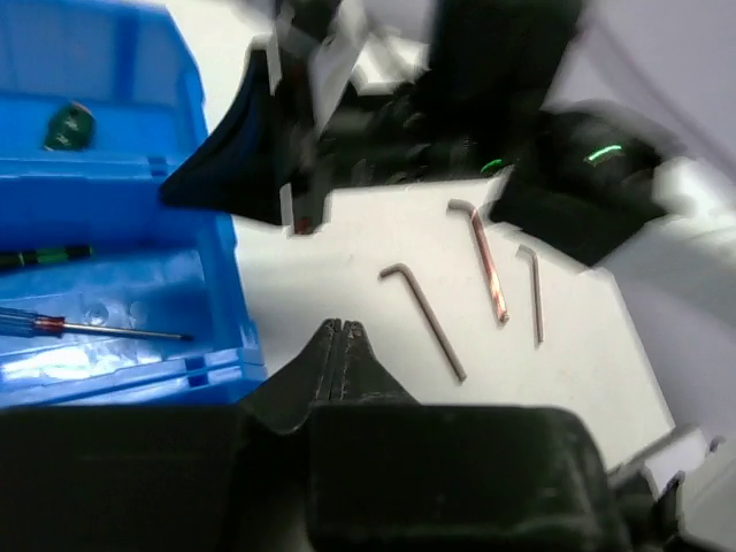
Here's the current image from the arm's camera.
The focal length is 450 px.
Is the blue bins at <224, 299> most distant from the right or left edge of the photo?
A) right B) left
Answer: A
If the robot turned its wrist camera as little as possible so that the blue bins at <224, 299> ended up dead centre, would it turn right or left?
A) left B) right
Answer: A
